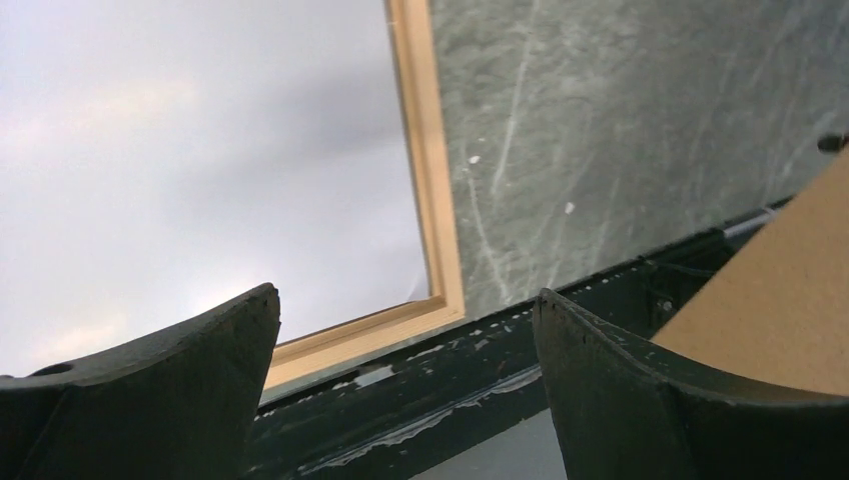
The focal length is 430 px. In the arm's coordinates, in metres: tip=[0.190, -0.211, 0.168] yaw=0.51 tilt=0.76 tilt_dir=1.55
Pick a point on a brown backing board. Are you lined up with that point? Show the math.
Brown backing board: at (762, 325)
Spot straight below the gripper: (312, 216)
Offset right in the image ≈ 0.149 m
Offset up in the image ≈ -0.024 m
Image right, in the arm's axes = (cos(yaw), sin(yaw)) = (cos(0.51), sin(0.51)) = (0.873, 0.488)
Image up, in the arm's axes = (-sin(yaw), cos(yaw)) = (-0.488, 0.873)
Move = offset right × image right + offset up × image up = 0.149 × (0.873, 0.488) + (-0.024) × (-0.488, 0.873) = (0.142, 0.052) m
New position = tip + move = (0.190, -0.211) + (0.142, 0.052) = (0.332, -0.159) m
Length of the move = √(0.142² + 0.052²) = 0.151 m
Lined up (within 0.02 m)? 0.151 ≥ 0.02, so no
